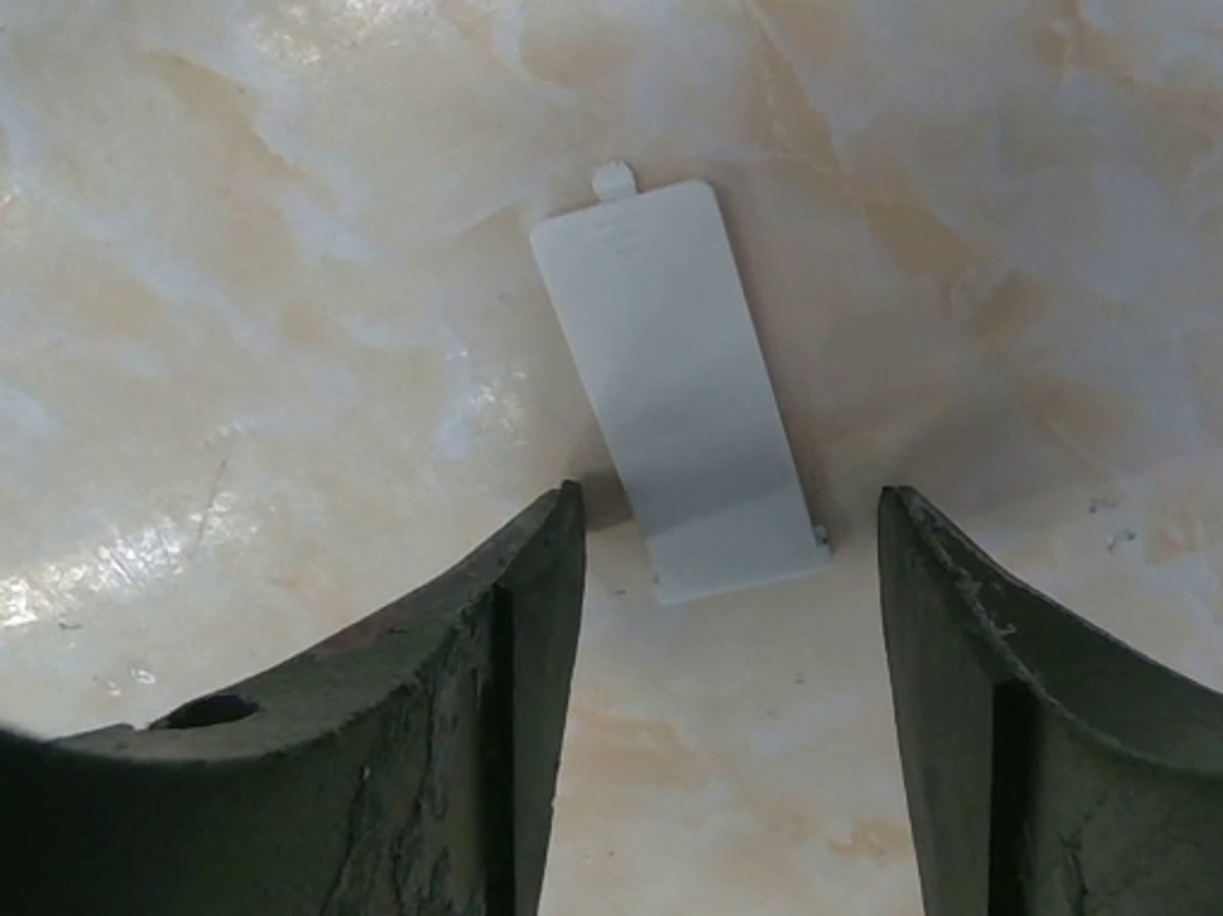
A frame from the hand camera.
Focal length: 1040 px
Tell me how far into the scene the detached white cover plate at [631, 257] sits, measured from the camera. A rough figure will do. Answer in a sentence. From where the picture was taken, the detached white cover plate at [631, 257] is about 13 cm away.
